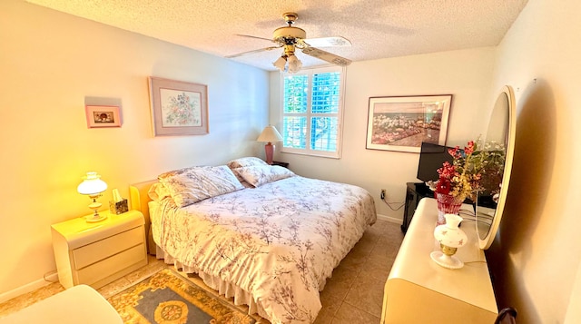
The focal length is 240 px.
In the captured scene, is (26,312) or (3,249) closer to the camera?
(26,312)

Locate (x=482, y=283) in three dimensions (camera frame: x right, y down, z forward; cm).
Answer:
(85, 54, 105)

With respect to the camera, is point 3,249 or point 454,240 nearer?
point 454,240

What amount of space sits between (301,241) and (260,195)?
104 centimetres

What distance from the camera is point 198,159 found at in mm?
3316

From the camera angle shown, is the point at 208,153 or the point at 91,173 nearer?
the point at 91,173

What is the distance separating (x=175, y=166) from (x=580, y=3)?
3433mm

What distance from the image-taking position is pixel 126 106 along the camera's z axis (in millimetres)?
2527

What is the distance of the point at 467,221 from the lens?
1.72 metres

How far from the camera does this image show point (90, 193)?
207 centimetres

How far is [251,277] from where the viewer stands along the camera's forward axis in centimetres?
169

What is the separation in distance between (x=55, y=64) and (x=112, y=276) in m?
1.92

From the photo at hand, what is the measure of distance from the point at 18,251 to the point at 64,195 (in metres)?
0.53

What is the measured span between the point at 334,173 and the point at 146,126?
2.73m

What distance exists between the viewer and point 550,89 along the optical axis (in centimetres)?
108

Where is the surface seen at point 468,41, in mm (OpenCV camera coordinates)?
(1901, -1287, 2533)

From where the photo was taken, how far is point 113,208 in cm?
234

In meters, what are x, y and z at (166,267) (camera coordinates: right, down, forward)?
(-1.26, 1.07, 2.42)

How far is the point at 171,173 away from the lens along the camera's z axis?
274 centimetres

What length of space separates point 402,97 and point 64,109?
3.70 m

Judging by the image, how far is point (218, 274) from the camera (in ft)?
6.23

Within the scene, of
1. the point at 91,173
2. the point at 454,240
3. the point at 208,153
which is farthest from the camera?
the point at 208,153

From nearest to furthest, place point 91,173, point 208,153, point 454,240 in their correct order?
1. point 454,240
2. point 91,173
3. point 208,153
